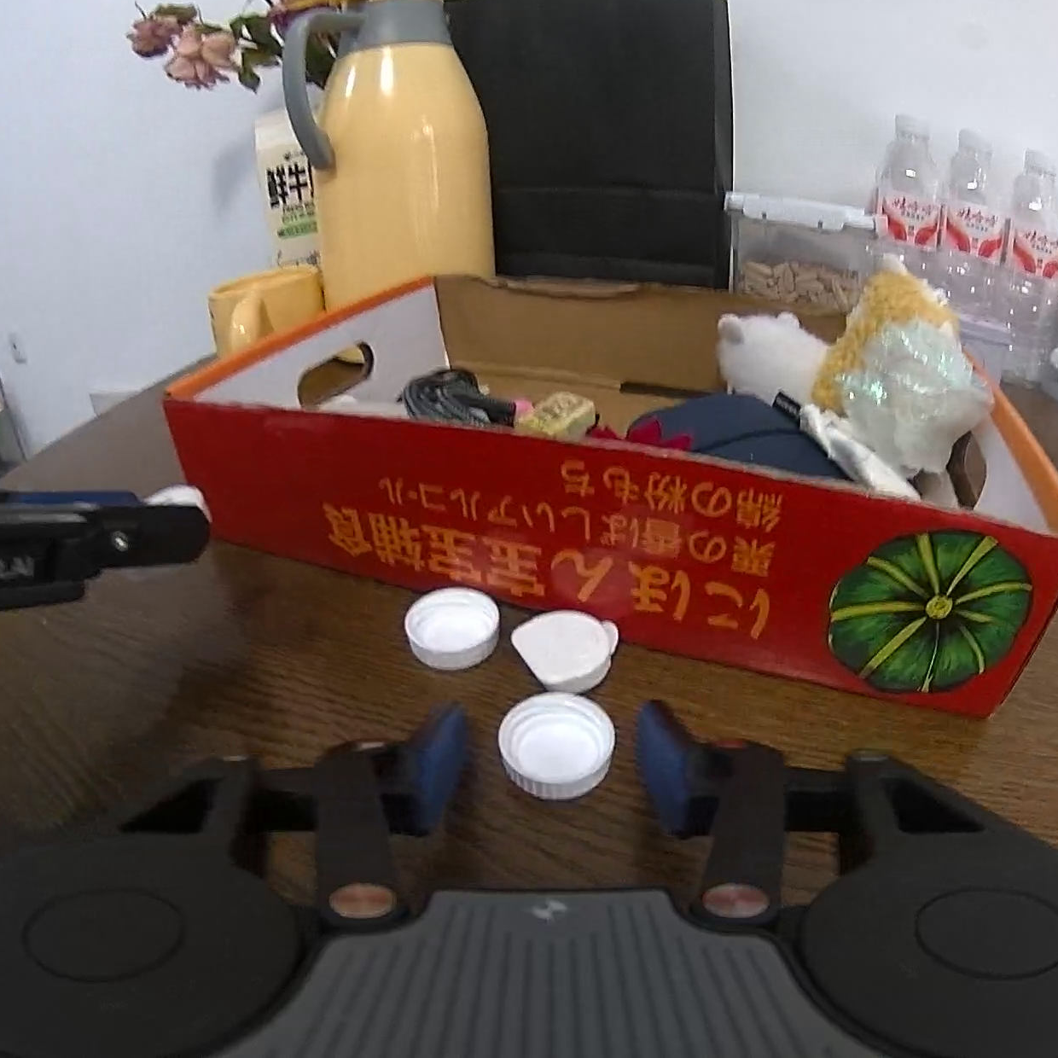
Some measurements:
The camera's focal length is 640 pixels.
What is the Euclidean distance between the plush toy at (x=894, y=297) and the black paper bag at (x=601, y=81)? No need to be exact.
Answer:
0.34 m
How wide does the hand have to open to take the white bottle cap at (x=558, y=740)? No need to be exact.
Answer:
0.03 m
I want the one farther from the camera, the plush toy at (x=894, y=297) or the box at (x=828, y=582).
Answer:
the plush toy
